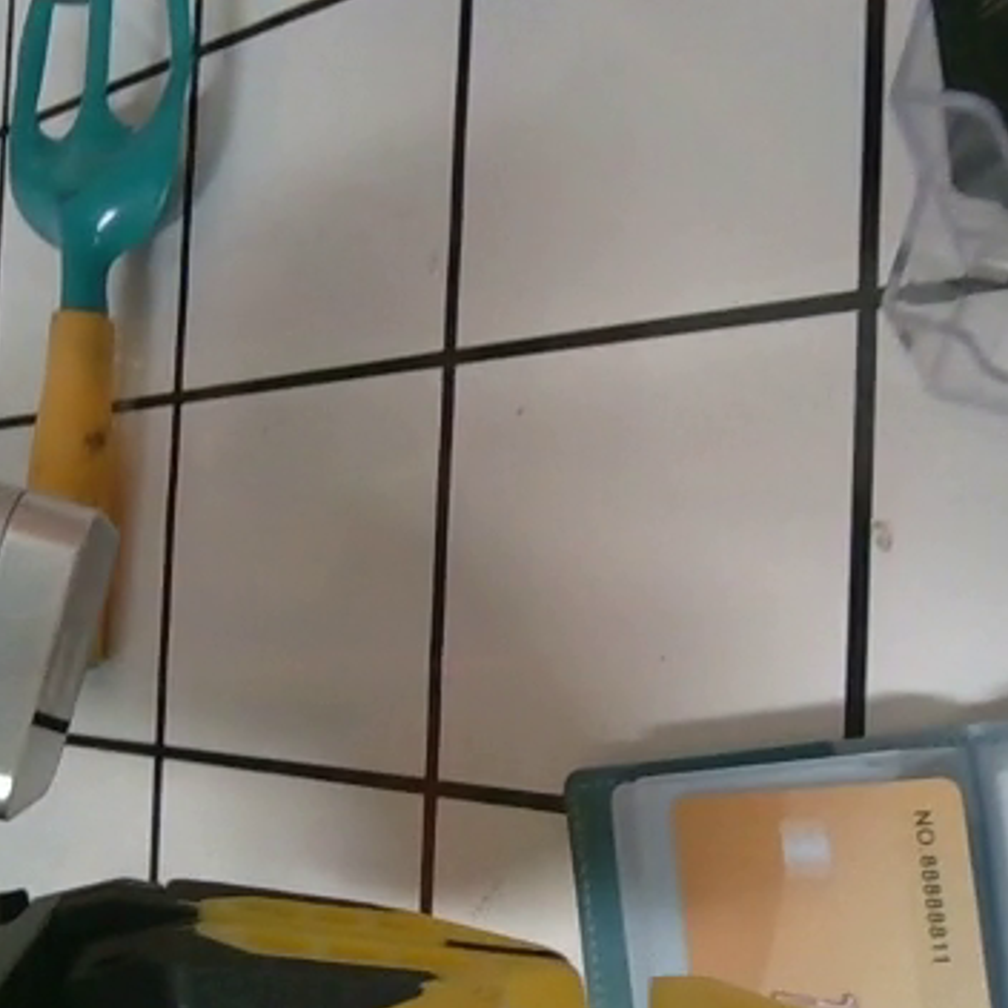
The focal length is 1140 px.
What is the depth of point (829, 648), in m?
0.210
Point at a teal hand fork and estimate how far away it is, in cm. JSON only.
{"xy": [93, 187], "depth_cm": 31.1}
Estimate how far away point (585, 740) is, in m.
0.239
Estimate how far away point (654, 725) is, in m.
0.229
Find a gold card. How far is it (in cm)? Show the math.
Pixel: (826, 894)
Endpoints: (687, 947), (978, 925)
Apparent span = sqrt((978 - 687)**2 + (947 - 925)**2) = 292 px
True span ~ 5.2 cm
Distance = focal length * true span / apparent span = 1140 * 5.2 / 292 = 20.3 cm
